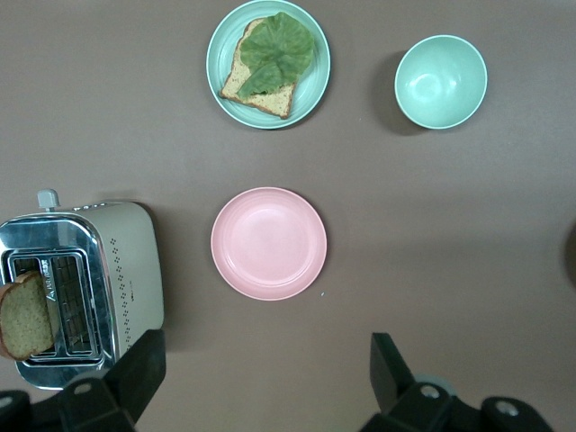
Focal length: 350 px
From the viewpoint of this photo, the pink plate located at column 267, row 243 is 0.615 meters away.
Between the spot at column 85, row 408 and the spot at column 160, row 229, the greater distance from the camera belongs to the spot at column 160, row 229.
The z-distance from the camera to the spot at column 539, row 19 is 0.548 meters.
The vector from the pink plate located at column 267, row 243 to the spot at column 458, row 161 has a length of 0.353 meters.
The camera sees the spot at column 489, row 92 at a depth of 0.566 meters.
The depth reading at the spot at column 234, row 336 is 0.646 meters.
